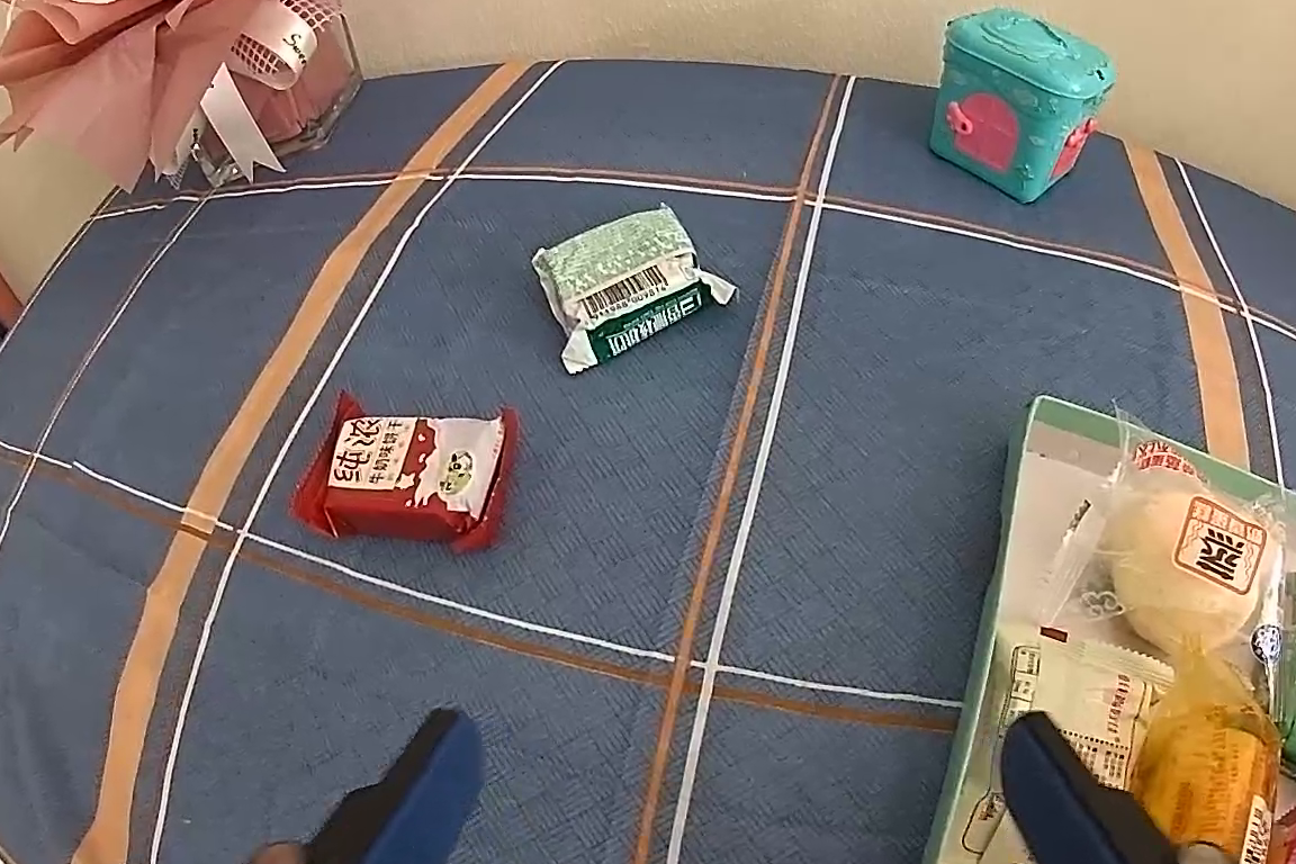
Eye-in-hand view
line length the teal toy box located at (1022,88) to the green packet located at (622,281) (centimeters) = 21.6
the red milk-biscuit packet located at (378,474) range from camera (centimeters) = 21.9
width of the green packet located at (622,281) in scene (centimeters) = 6.0
